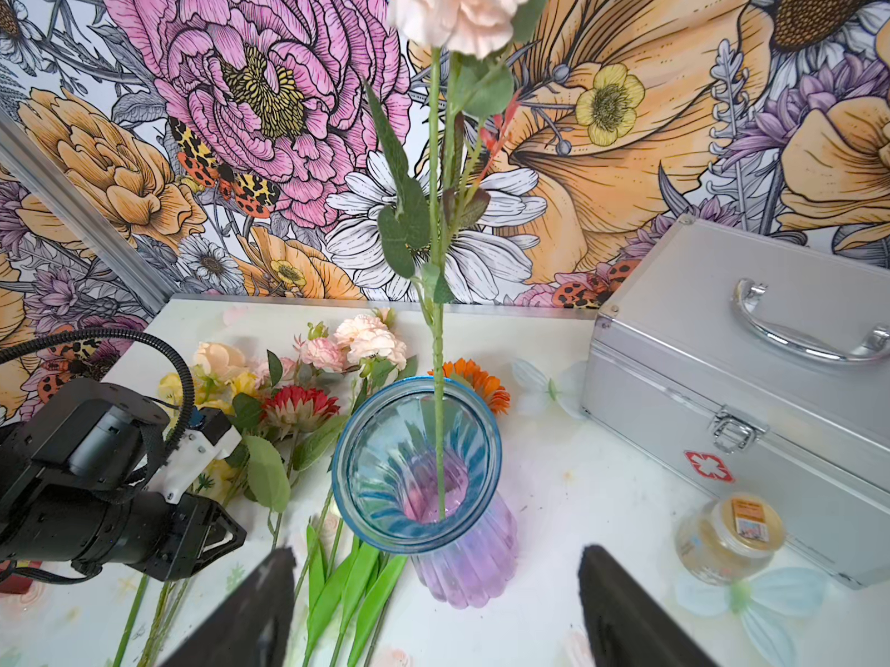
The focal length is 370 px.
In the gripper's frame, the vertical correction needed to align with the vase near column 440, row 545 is 3 in down.
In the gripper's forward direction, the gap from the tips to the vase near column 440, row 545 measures 3 in.
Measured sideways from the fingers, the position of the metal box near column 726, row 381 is 8 in right.
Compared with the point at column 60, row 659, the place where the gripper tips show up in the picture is higher.
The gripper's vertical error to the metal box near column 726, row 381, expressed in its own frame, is 2 in down.
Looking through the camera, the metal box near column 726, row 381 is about 11 in away.
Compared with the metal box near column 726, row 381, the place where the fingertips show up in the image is lower.
